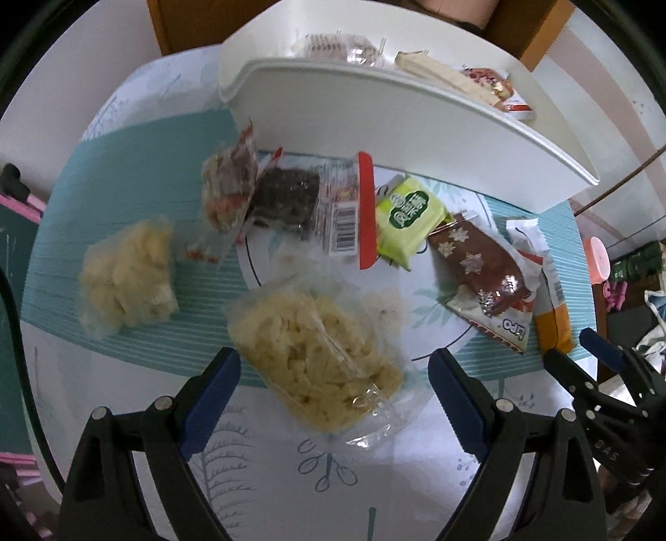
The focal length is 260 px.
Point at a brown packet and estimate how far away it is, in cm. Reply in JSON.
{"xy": [478, 262], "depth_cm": 14.2}
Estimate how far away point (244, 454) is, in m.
0.121
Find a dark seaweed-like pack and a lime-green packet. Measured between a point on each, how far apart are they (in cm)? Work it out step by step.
Dark seaweed-like pack: pixel (283, 199), depth ~ 15.0 cm
Lime-green packet: pixel (409, 221), depth ~ 15.5 cm
Difference across the image ~ 8.0 cm
Depth difference = 15.5 - 15.0 = 0.5 cm
Distance = sqrt(difference across the image**2 + depth difference**2) = sqrt(8.0**2 + 0.5**2) = 8.0 cm
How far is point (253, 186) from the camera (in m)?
0.133
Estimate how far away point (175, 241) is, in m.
0.151
